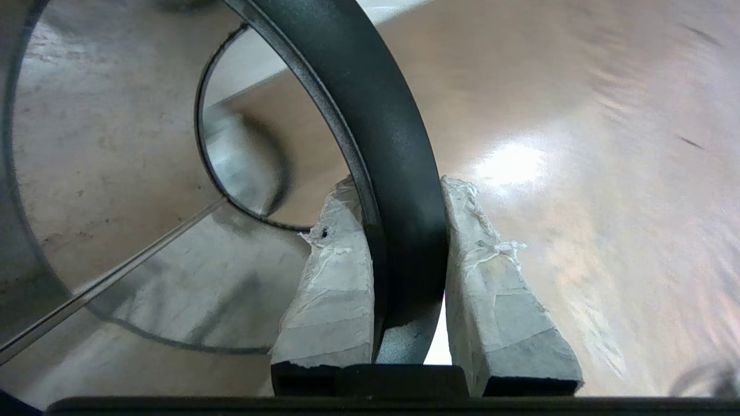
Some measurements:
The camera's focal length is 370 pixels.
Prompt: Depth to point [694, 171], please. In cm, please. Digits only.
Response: 92.1

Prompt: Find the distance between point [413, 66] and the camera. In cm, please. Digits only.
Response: 80.4

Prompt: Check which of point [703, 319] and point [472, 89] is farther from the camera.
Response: point [703, 319]

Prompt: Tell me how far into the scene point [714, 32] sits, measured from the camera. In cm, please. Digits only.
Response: 88.2

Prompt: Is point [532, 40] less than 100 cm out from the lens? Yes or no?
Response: yes

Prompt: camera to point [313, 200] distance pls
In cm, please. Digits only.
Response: 80.7

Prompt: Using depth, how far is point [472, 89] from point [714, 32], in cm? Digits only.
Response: 61.8

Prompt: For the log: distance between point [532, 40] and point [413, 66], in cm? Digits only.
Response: 27.9

